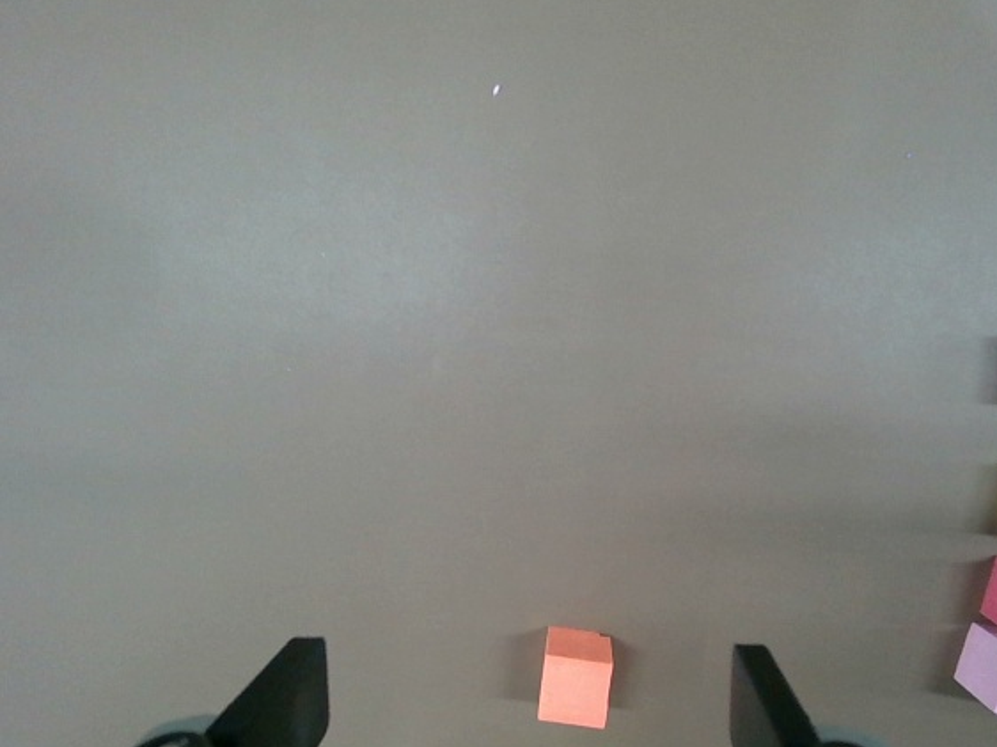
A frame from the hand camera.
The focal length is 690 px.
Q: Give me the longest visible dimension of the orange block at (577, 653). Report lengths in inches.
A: 3.3 inches end to end.
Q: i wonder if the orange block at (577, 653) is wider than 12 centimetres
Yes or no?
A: No
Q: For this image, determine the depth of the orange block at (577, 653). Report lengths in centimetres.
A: The camera is 61.0 centimetres from the orange block at (577, 653).
